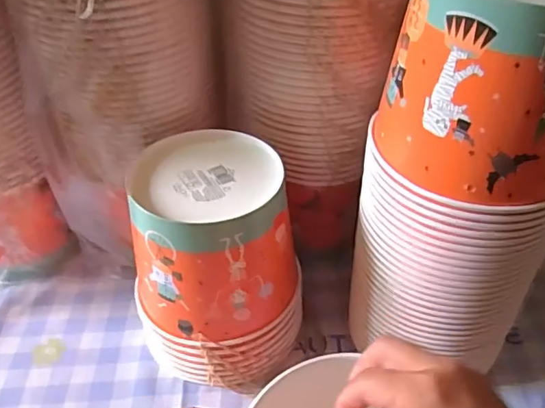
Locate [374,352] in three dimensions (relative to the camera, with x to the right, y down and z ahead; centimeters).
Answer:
(6.1, 8.9, 31.0)

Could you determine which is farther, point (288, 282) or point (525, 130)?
point (288, 282)

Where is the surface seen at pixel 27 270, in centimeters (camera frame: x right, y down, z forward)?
(-28.2, 7.9, 64.5)

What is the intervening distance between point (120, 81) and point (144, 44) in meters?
0.040

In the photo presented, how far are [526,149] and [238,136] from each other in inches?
10.07

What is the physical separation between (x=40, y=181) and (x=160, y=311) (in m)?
0.210

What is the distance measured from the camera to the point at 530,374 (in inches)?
20.74

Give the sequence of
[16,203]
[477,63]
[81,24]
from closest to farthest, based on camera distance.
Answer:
[477,63] < [81,24] < [16,203]

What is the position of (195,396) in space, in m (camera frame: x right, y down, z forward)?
(-0.075, 0.190, 0.527)

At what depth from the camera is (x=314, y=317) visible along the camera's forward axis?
1.960 feet

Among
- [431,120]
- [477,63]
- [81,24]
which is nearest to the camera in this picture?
[477,63]

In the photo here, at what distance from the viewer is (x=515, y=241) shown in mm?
393

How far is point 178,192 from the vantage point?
0.462 meters

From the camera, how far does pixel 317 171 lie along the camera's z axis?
54.6 centimetres

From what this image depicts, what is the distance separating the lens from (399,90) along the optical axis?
0.376 meters

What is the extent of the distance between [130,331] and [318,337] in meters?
0.204

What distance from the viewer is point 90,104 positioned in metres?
0.499

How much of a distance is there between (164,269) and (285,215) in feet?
0.365

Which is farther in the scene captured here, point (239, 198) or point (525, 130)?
point (239, 198)

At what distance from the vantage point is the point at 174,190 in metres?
0.464

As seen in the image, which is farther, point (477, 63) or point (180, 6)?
point (180, 6)

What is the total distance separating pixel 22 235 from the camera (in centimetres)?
61.2

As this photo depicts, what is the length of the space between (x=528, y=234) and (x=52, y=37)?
0.418m
